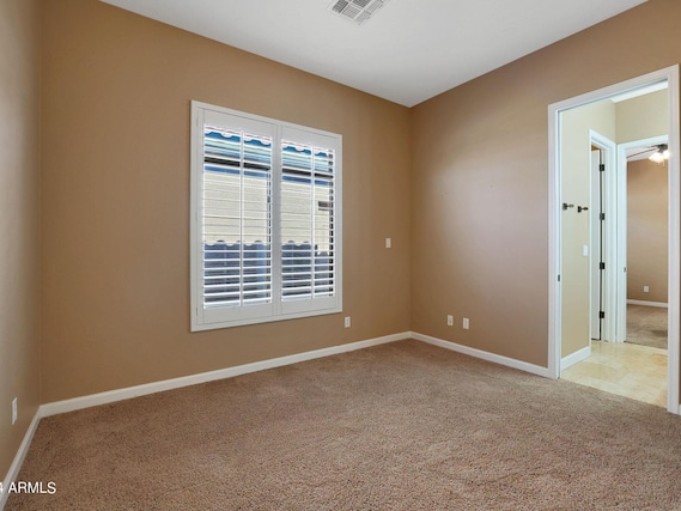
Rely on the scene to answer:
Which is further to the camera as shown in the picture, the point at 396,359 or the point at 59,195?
the point at 396,359

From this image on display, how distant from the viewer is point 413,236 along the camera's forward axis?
15.4 ft

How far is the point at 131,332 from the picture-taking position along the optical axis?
2.90 meters

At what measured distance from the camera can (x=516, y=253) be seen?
3506mm

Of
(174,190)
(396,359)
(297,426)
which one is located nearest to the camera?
(297,426)

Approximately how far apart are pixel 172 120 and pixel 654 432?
424 cm

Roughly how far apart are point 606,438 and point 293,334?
2.68 m

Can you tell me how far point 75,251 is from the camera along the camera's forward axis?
2.69 metres

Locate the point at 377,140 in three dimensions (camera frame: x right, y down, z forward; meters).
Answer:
(0.47, -1.43, 4.39)

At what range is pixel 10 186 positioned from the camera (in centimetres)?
195

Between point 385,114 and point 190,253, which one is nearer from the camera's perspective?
point 190,253

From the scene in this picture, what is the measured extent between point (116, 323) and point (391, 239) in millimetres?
3061

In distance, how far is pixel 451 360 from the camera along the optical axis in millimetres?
3761

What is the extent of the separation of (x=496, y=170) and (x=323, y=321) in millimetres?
2464

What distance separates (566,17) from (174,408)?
4316mm

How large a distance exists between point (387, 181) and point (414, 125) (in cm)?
89

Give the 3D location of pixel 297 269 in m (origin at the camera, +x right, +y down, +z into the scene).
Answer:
(-0.44, 0.15, 3.71)

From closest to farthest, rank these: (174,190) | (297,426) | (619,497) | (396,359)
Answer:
(619,497) → (297,426) → (174,190) → (396,359)

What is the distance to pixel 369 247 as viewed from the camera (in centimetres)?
433

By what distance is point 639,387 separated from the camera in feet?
9.84

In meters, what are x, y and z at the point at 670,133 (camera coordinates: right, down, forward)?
(2.39, -0.88, 2.47)

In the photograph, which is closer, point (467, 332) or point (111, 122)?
point (111, 122)

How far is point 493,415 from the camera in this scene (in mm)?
2519
